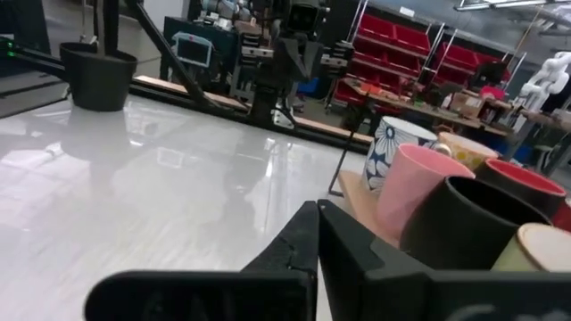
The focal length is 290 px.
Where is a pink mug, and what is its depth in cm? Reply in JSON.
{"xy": [421, 168], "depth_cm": 30.0}
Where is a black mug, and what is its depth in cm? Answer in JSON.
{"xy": [467, 219], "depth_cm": 21.2}
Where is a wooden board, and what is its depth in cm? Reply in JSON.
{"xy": [359, 197], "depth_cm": 40.8}
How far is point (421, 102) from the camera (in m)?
3.189
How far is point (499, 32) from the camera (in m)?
3.914
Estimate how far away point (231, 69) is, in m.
2.814
